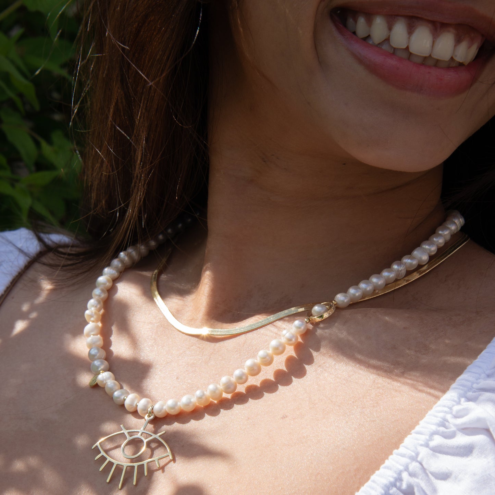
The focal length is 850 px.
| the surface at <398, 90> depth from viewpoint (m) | 0.323 |
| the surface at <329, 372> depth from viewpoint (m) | 0.338 |
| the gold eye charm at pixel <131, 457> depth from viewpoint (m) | 0.330 |
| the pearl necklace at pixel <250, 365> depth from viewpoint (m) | 0.352 |
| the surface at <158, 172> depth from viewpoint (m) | 0.446 |
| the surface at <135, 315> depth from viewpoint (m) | 0.405 |
